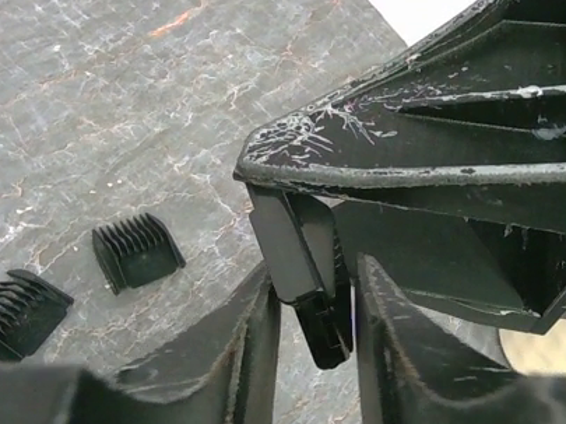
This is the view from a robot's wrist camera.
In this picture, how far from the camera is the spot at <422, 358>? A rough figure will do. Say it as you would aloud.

Eighty-one millimetres

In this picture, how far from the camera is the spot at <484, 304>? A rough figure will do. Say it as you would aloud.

One hundred fifty-five millimetres

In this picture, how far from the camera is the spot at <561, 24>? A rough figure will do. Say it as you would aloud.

One hundred thirty-one millimetres

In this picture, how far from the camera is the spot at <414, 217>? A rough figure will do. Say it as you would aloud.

One hundred sixty-seven millimetres

